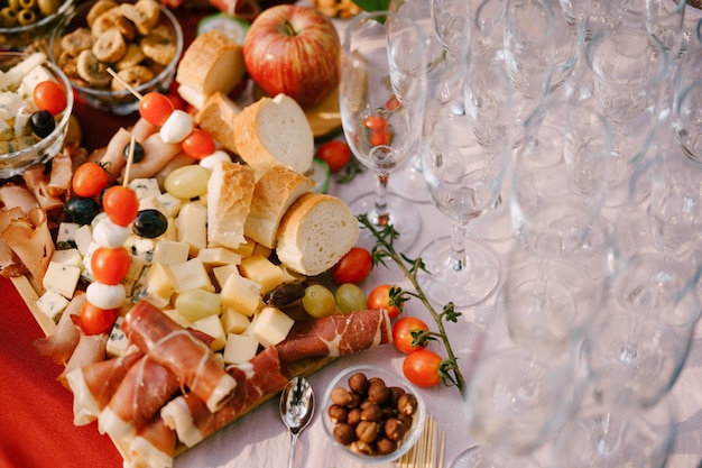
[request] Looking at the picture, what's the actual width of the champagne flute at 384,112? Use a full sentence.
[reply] The champagne flute at 384,112 is approximately 2.5 inches in width.
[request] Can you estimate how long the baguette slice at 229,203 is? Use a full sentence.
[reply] Taking its longest dimension, the baguette slice at 229,203 measures about 2.5 inches.
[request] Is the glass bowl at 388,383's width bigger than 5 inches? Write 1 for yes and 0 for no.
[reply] 0
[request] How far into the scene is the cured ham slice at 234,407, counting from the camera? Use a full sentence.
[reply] The cured ham slice at 234,407 appears at a camera distance of 32.6 inches.
